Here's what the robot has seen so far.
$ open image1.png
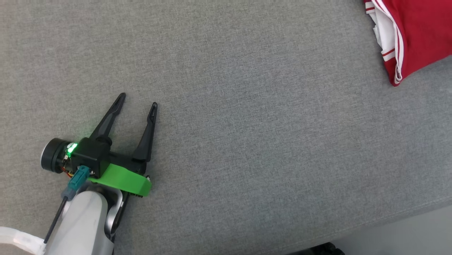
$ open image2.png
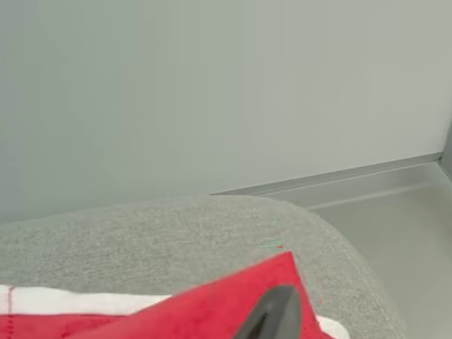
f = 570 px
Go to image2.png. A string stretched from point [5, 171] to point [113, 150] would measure 106mm.
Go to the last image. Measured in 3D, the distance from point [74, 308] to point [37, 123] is 448mm.
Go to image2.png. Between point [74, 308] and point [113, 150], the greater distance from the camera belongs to point [113, 150].
